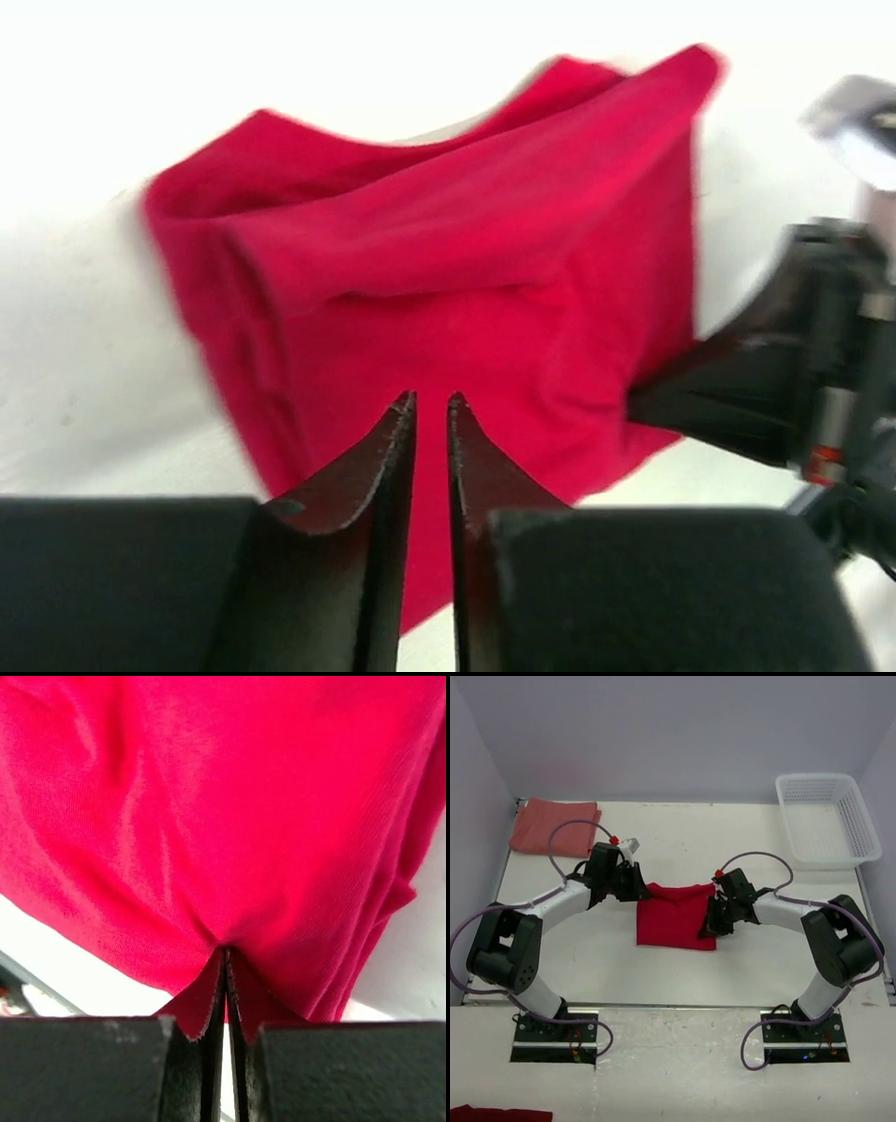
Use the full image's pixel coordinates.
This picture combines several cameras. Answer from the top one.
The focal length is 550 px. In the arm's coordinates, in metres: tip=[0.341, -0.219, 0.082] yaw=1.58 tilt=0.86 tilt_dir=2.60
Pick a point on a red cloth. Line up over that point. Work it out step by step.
Red cloth: at (464, 252)
Spot straight below the gripper: (355, 391)
Error right in the image ≈ 0.033 m
Error up in the image ≈ 0.049 m
Image right, in the arm's axes = (cos(yaw), sin(yaw)) = (cos(1.58), sin(1.58)) = (-0.009, 1.000)
Image up, in the arm's axes = (-sin(yaw), cos(yaw)) = (-1.000, -0.009)
Move = error right × image right + error up × image up = 0.033 × (-0.009, 1.000) + 0.049 × (-1.000, -0.009) = (-0.049, 0.033) m
Goal = tip + move = (0.341, -0.219) + (-0.049, 0.033) = (0.292, -0.186) m
Length of the move = √((-0.049)² + 0.033²) = 0.059 m
Already lined up (within 0.02 m)? 0.059 ≥ 0.02, so no
